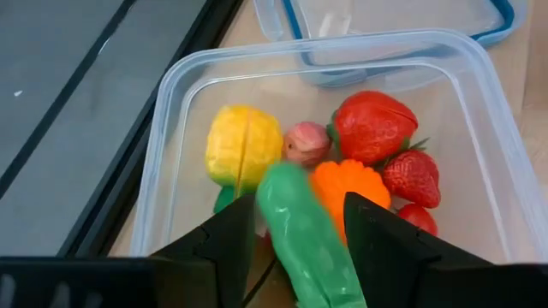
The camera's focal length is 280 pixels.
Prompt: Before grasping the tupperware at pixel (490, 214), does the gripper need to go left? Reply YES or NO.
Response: NO.

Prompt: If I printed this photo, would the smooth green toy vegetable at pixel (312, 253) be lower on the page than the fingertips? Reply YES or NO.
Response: YES.

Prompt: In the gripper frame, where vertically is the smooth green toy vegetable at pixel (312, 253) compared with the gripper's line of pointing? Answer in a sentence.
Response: Looking through the wrist camera, the vertical separation between the gripper's forward line and the smooth green toy vegetable at pixel (312, 253) is 0.028 meters down.

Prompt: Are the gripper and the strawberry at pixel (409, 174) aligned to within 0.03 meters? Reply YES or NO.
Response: NO.

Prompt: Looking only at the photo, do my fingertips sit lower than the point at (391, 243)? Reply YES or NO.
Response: NO.

